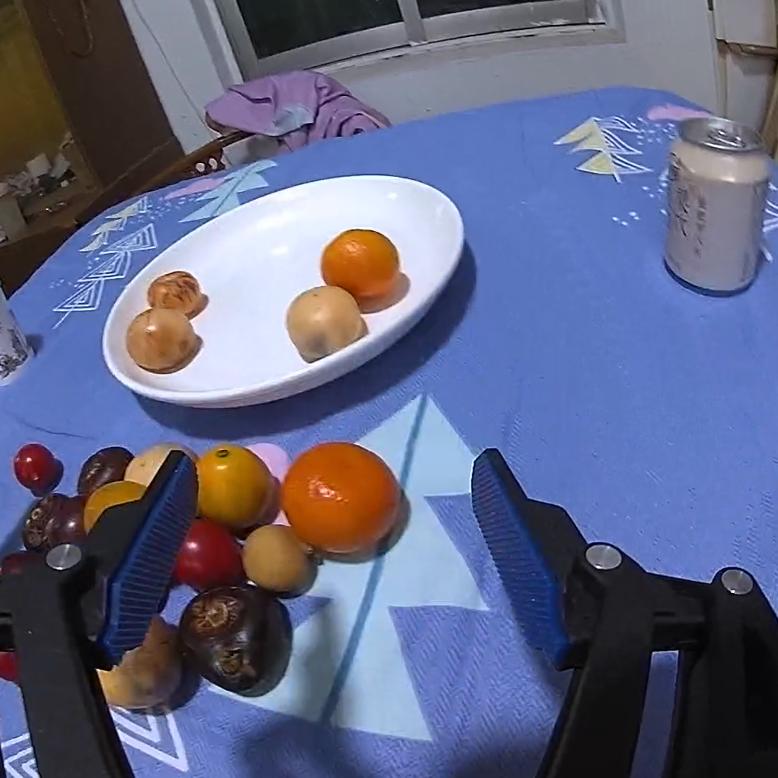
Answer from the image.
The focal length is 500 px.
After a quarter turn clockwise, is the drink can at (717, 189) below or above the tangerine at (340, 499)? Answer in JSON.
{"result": "below"}
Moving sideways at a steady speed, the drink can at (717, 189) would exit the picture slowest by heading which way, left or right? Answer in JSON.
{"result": "left"}
